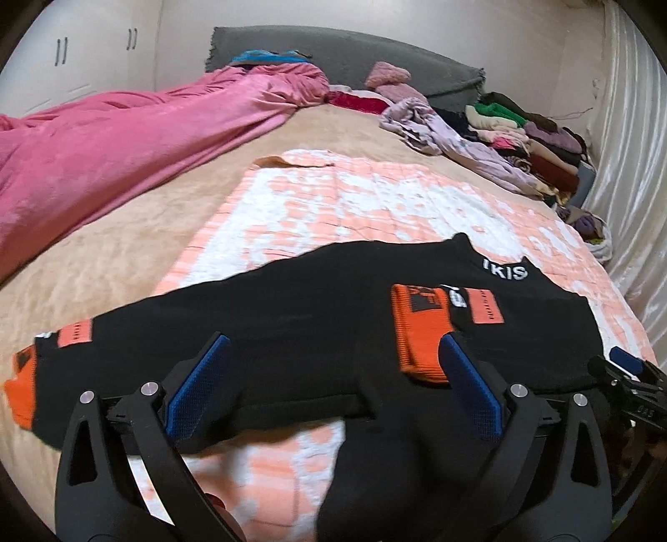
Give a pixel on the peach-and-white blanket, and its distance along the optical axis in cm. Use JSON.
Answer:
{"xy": [354, 200], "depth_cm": 37.4}

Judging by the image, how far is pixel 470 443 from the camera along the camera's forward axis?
128 millimetres

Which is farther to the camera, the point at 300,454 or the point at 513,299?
the point at 513,299

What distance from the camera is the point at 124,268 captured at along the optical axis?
206 mm

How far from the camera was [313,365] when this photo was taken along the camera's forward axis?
0.488ft

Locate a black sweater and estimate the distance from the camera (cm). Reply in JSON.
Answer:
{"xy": [313, 317], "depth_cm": 18.6}

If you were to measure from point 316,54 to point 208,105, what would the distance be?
4.863ft

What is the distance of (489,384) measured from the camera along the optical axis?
68 mm

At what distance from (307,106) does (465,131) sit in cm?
108.5

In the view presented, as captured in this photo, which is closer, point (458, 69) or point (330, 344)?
point (330, 344)

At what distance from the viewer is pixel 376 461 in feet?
0.383

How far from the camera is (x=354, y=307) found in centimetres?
19.9

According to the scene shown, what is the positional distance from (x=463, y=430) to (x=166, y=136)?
1.893 ft

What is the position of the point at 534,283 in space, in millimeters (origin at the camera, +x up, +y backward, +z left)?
(-25, -277, -281)

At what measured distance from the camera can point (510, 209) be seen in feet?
1.729

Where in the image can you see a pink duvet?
(104, 154)

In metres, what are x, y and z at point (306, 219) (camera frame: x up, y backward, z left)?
(0.057, -0.313, 0.033)

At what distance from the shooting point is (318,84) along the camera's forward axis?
118.9 centimetres

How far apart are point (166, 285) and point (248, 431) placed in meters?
0.149

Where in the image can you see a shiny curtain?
[634,167]

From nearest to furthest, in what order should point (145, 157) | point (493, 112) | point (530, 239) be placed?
point (145, 157)
point (530, 239)
point (493, 112)
